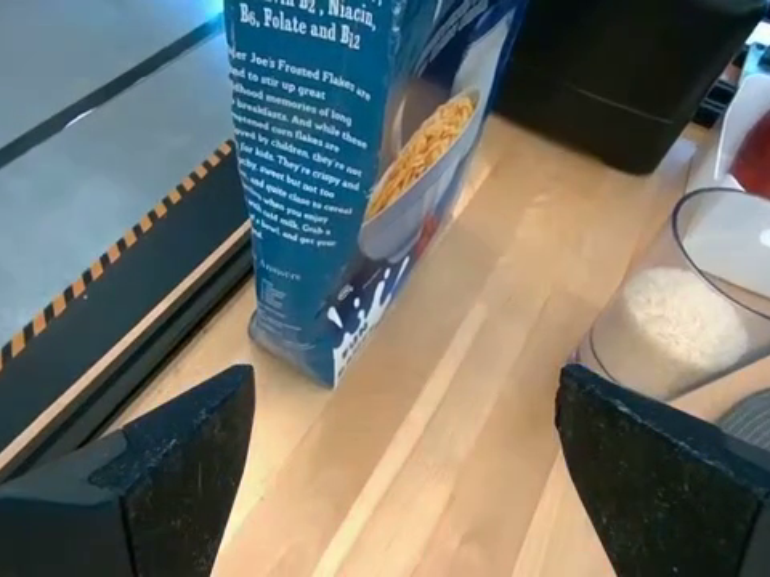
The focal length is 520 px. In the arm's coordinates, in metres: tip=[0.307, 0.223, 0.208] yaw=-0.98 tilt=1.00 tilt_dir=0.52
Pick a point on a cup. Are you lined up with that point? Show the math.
Cup: at (705, 279)
Going straight down, the gripper lands at: (328, 570)
Error right in the picture ≈ 0.165 m
Error up in the picture ≈ 0.100 m
Picture right, in the arm's axes = (cos(yaw), sin(yaw)) = (cos(-0.98), sin(-0.98)) = (0.557, -0.830)
Picture up, in the arm's axes = (-sin(yaw), cos(yaw)) = (0.830, 0.557)
Move = error right * picture right + error up * picture up = 0.165 * (0.557, -0.830) + 0.100 * (0.830, 0.557) = (0.175, -0.081) m
Goal = tip + move = (0.307, 0.223) + (0.175, -0.081) = (0.482, 0.142) m
Distance to move = sqrt(0.175^2 + (-0.081)^2) = 0.193 m
Lined up (within 0.02 m)? 0.193 >= 0.02, so no
